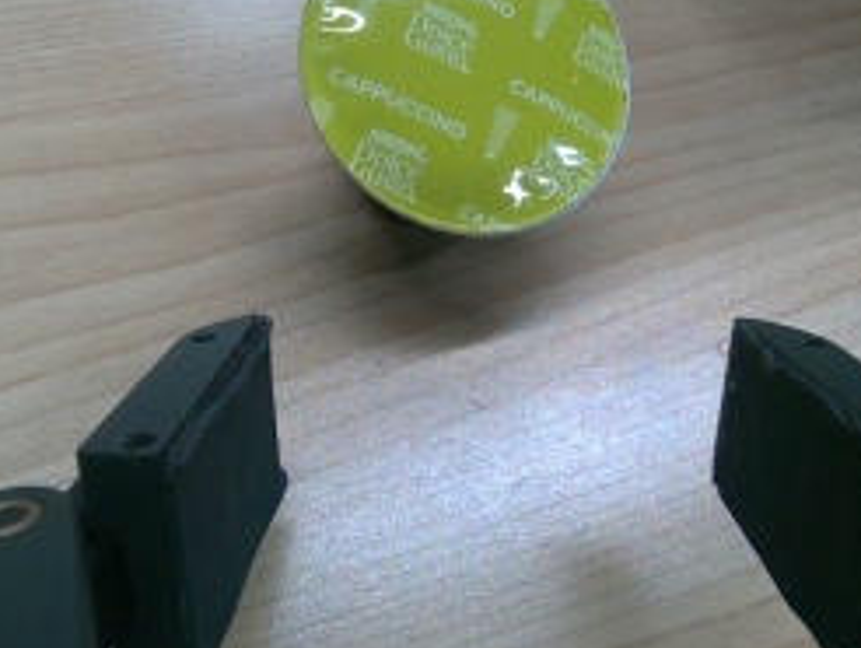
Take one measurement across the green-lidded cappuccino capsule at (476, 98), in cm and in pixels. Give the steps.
Physical size ≈ 5.1 cm
Opposite edges: (306, 98), (628, 98)
Size in the image = 628 - 306 = 322 px
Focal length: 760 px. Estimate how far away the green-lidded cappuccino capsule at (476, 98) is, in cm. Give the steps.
Distance = focal length * physical size / size in the image = 760 * 5.1 / 322 = 12.0 cm
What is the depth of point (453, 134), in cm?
11.5
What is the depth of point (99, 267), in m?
0.129
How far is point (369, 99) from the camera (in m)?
0.113
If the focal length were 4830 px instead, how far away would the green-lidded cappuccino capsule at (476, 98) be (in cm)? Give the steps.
Distance = focal length * physical size / size in the image = 4830 * 5.1 / 322 = 76.5 cm
